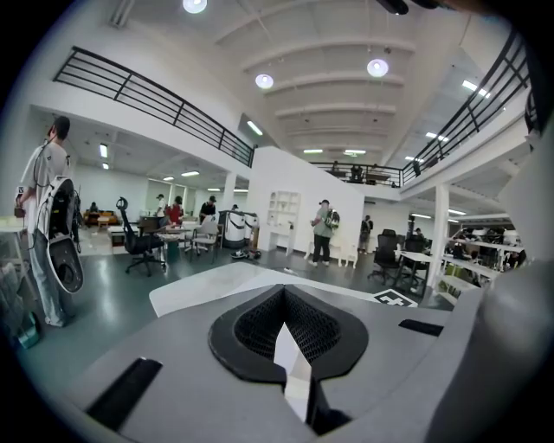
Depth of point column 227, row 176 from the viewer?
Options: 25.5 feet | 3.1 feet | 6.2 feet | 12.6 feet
12.6 feet
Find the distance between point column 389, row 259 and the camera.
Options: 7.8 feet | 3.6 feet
7.8 feet
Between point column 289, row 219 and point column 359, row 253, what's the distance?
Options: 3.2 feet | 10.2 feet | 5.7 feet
10.2 feet
